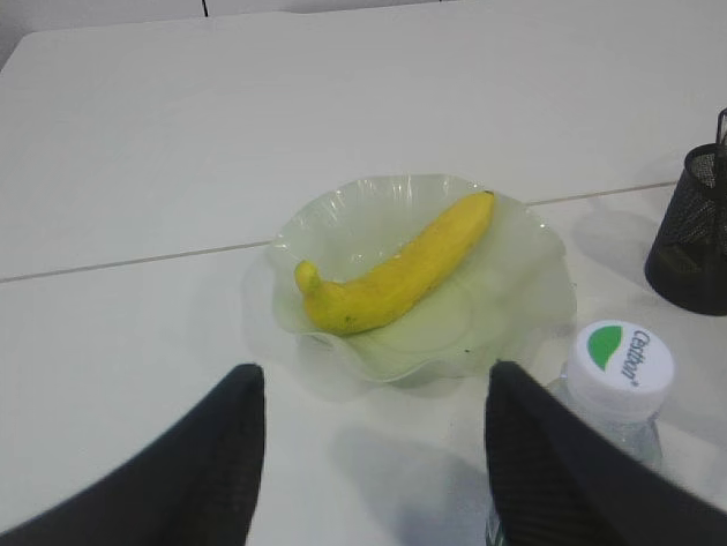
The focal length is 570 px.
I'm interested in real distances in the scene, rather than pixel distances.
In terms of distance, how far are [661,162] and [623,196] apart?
0.277 feet

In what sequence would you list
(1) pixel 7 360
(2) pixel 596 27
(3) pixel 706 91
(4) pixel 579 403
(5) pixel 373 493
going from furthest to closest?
(2) pixel 596 27 > (3) pixel 706 91 > (1) pixel 7 360 > (5) pixel 373 493 > (4) pixel 579 403

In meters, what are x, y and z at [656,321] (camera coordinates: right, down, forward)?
(0.220, 0.036, 0.430)

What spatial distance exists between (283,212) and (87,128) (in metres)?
0.300

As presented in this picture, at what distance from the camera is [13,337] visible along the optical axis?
434 mm

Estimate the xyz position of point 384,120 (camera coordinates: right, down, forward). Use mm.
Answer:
(25, -182, 670)

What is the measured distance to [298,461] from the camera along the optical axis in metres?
0.354

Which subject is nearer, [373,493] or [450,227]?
[373,493]

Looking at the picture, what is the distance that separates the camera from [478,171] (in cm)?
58.7

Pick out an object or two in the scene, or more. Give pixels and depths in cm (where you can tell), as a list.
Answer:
- pale green wavy plate [538,284]: 41.1 cm
- yellow banana [399,273]: 42.2 cm
- water bottle [620,363]
- black mesh pen holder [694,244]

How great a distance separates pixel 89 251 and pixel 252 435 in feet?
1.501

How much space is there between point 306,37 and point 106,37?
0.308 m

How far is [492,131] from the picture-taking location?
644mm

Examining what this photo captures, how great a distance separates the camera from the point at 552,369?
0.400m

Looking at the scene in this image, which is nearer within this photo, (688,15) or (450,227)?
(450,227)

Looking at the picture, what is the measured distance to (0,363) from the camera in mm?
415

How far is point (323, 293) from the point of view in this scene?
1.204ft

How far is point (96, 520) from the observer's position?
2.66 inches
